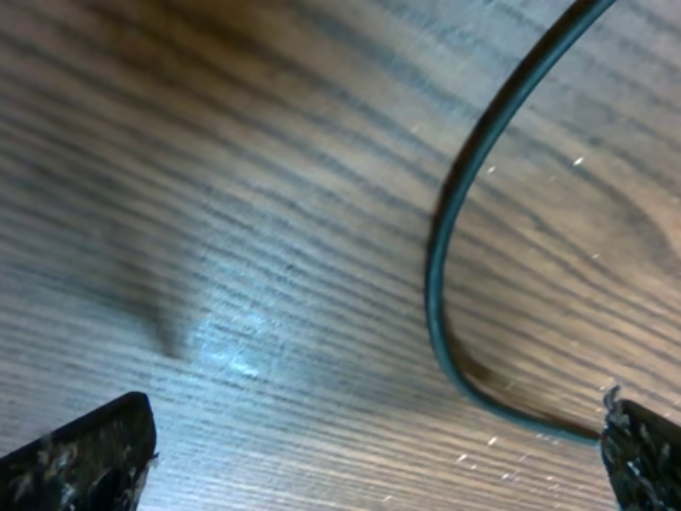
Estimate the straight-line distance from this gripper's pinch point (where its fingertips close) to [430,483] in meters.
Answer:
0.07

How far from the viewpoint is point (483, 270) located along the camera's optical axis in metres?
0.11

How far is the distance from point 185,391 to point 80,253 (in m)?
0.04

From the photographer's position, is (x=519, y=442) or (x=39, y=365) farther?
(x=519, y=442)

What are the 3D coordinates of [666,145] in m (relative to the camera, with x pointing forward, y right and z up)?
(0.094, 0.072, 0.024)

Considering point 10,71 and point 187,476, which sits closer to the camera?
point 10,71

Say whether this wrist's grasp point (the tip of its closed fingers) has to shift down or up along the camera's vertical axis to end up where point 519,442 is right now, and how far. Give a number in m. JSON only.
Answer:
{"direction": "down", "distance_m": 0.024}

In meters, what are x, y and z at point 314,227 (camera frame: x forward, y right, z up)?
(0.098, -0.005, 0.006)

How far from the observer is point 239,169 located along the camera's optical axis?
91 mm

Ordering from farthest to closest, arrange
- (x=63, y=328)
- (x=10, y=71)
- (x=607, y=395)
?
1. (x=607, y=395)
2. (x=63, y=328)
3. (x=10, y=71)

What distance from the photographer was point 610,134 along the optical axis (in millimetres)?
92

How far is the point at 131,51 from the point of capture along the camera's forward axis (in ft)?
0.26

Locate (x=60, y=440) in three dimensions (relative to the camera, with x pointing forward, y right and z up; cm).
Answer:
(7.5, -4.3, -2.8)

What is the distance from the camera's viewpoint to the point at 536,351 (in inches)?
4.74

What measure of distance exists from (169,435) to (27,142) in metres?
0.08

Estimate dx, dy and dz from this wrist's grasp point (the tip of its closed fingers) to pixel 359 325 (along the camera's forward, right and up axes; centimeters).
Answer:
(1.7, -0.3, 1.7)

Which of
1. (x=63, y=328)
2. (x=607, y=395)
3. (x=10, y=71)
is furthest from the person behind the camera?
(x=607, y=395)

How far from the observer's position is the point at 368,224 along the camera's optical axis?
0.10m

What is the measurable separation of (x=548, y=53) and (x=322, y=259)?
0.06 m

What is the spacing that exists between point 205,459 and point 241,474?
0.039 feet

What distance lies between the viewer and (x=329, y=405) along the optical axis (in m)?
0.12

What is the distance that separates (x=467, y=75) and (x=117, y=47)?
0.06 m

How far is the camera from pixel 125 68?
0.08 m

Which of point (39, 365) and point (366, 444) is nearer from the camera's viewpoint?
point (39, 365)

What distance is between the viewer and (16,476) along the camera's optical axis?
66 mm

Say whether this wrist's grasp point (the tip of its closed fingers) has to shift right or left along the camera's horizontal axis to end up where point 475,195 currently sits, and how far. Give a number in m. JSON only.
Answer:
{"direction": "right", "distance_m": 0.021}

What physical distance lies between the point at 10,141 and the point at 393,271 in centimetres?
7.6
